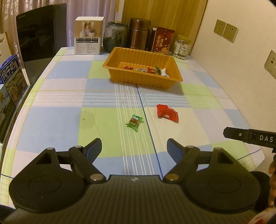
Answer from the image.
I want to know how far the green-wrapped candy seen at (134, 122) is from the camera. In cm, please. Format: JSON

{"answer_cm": 32.4}

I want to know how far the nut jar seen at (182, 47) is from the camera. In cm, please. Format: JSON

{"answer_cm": 66.6}

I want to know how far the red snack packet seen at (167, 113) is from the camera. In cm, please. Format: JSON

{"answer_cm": 35.8}

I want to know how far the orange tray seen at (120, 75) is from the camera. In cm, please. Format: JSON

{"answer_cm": 43.2}

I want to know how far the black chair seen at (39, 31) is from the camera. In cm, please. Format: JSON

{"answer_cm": 53.9}

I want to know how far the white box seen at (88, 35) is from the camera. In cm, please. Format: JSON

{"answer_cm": 50.7}

